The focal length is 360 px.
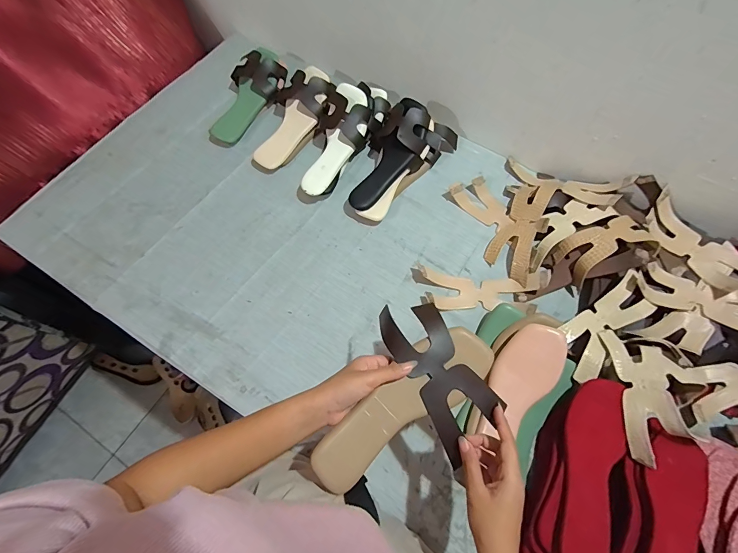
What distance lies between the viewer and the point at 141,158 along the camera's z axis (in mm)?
735

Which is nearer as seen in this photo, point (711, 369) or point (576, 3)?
point (576, 3)

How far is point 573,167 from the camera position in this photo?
682 mm

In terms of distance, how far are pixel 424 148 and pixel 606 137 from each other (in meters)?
0.304

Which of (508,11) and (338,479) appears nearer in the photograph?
(338,479)

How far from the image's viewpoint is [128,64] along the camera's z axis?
0.798 meters

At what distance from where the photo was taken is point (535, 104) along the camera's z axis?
0.643 m

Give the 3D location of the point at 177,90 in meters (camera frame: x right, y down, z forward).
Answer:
(-0.434, -0.422, 0.823)

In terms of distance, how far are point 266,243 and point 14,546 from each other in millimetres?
539

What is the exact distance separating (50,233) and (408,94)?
73.9 centimetres

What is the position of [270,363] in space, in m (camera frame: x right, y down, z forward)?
(-0.160, 0.140, 0.588)

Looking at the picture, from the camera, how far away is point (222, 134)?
77.7 centimetres

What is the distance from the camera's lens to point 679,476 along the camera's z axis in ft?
1.521

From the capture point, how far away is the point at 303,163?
746 mm

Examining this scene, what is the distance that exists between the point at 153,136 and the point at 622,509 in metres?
1.018

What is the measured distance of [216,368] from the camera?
584mm

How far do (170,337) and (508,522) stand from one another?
536 mm

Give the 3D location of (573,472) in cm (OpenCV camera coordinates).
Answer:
(25.5, 24.6, 45.4)

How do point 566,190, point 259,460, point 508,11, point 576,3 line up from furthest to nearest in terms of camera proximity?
point 566,190 > point 508,11 > point 576,3 > point 259,460

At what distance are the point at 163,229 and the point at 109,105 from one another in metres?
0.370

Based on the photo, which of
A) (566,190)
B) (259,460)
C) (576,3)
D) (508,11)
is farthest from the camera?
(566,190)

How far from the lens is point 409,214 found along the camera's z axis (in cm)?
70.7

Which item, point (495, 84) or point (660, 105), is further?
point (495, 84)
